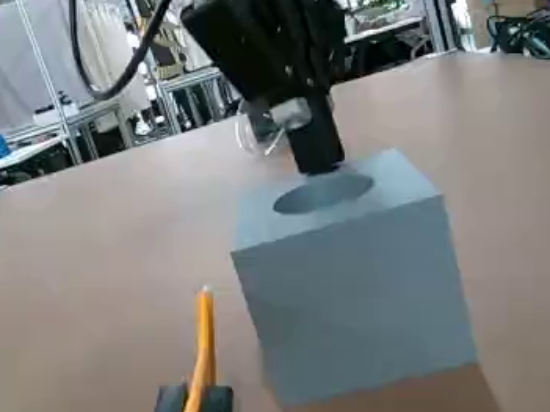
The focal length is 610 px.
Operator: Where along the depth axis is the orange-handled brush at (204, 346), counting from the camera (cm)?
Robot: 16.7 centimetres
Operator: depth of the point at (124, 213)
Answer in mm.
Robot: 767 millimetres
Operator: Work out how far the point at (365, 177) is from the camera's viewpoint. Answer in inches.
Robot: 11.6 inches
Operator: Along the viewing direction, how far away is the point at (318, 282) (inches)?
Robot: 10.0 inches
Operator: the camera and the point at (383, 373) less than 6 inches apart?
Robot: no
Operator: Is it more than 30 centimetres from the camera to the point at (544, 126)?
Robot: yes
